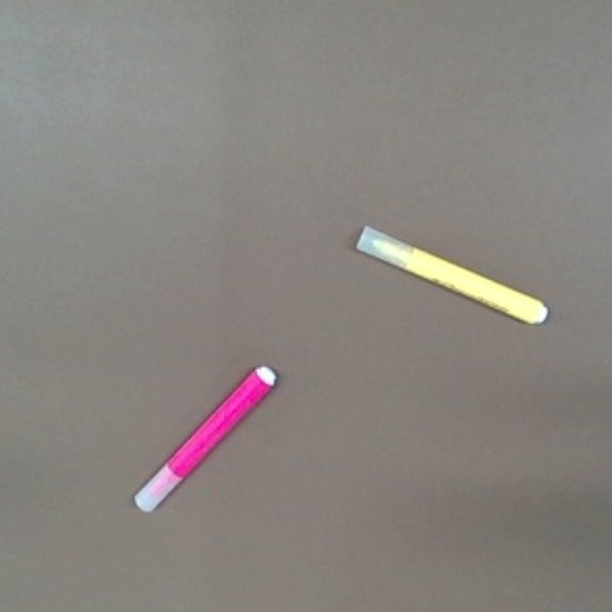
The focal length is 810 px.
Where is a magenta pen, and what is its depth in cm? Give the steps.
Pixel: (262, 378)
Opposite edges: (139, 506), (272, 369)
Size in the image = √((272 − 139)² + (506 − 369)²) = 191 px
Real size ≈ 13.8 cm
Distance from the camera = focal length × real size / size in the image = 810 × 13.8 / 191 = 58.5 cm
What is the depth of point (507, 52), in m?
0.50
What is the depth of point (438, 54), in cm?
50.1
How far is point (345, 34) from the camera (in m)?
0.50
